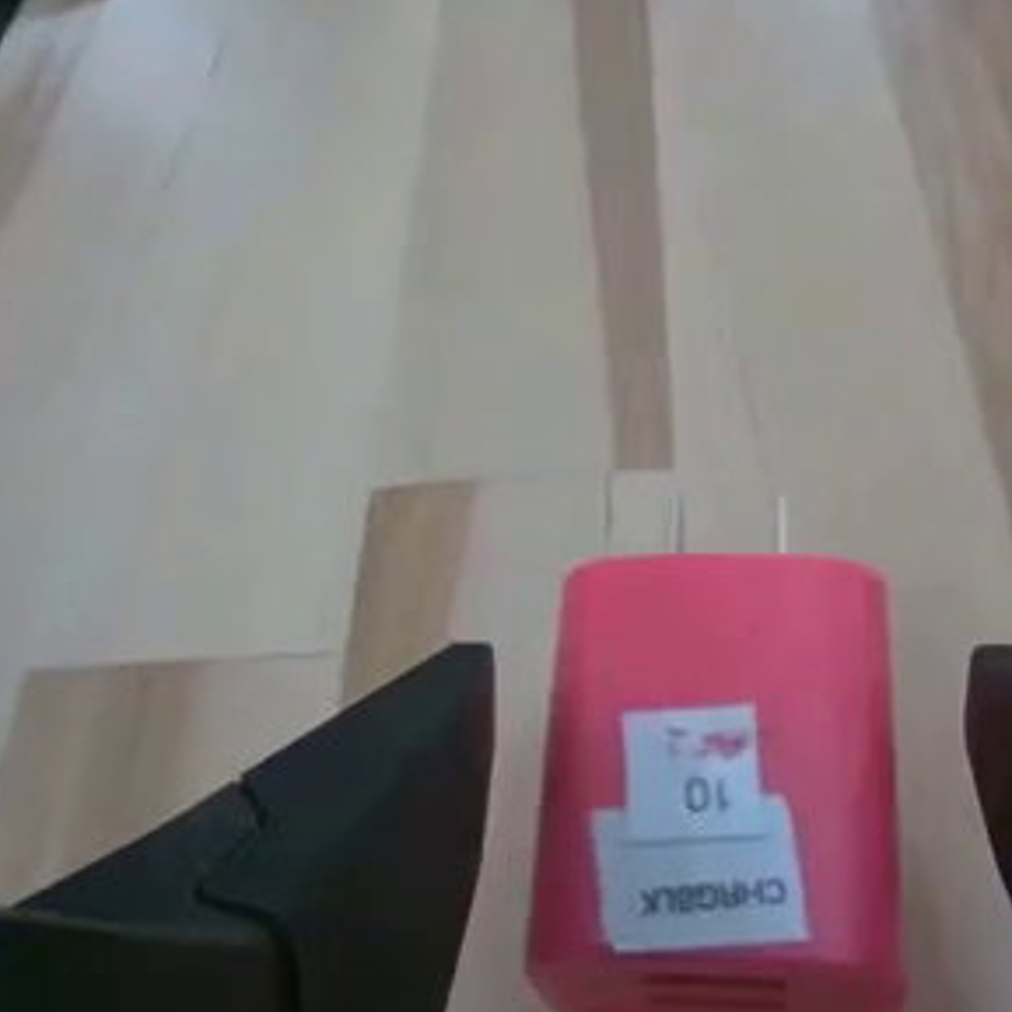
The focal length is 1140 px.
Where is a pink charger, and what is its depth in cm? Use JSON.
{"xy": [712, 898], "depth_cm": 9.1}
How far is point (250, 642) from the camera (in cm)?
14.9
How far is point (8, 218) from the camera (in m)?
0.208
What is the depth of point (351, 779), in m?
0.075
